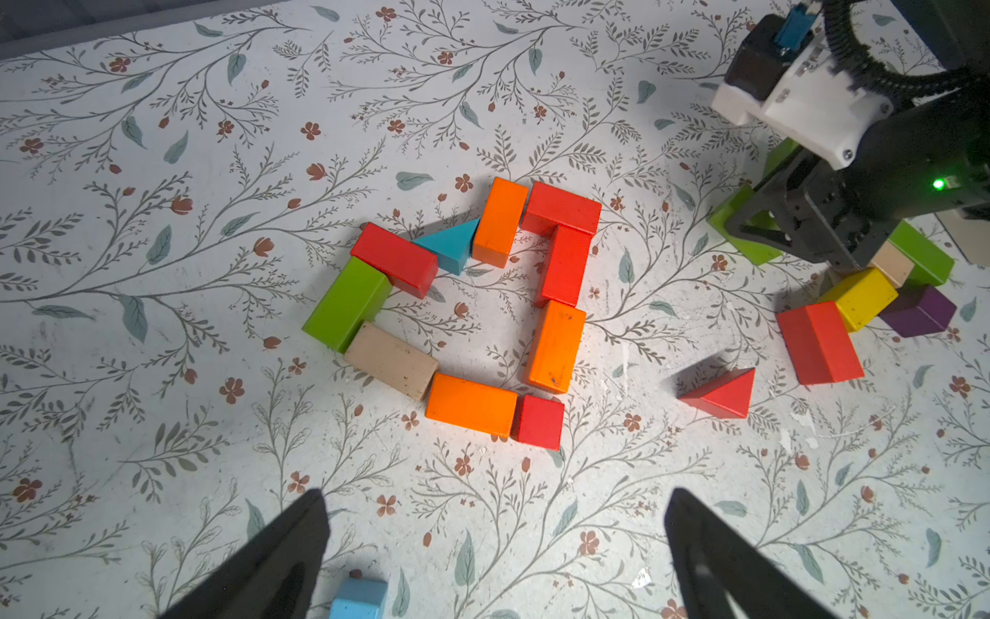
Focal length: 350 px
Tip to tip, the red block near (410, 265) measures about sixty-two millimetres.
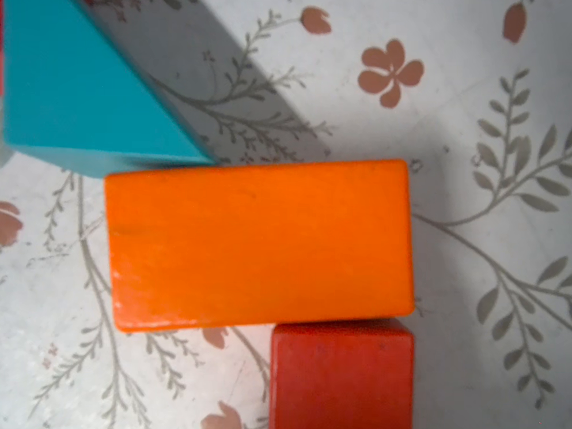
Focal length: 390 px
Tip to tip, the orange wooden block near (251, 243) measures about fifty-nine millimetres.
